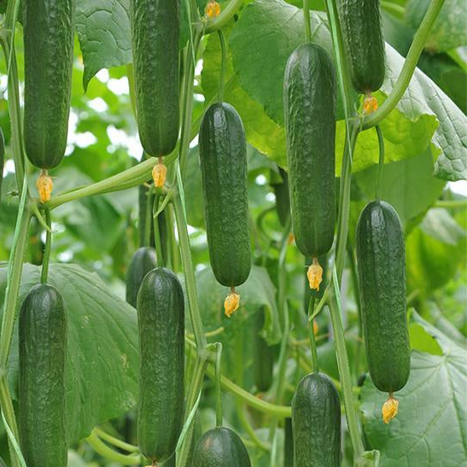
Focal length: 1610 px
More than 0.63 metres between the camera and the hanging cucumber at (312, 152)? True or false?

True.

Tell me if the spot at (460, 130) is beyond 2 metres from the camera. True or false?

False.

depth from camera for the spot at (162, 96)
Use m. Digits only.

1.056

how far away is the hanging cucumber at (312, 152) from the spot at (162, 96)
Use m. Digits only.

0.105

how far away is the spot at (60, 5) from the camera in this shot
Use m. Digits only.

1.081

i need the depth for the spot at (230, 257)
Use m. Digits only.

1.096

